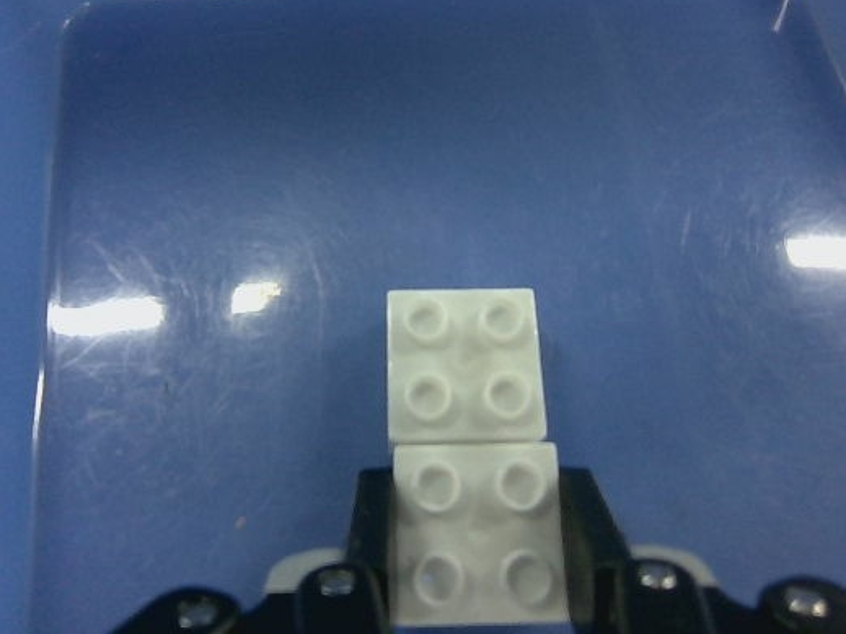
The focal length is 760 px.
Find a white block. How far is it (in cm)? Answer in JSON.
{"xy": [465, 369], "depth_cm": 15.5}
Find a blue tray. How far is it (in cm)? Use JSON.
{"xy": [222, 96], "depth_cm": 20.5}
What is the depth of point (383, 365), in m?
0.176
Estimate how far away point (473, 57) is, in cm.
21.5
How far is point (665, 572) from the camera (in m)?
0.112
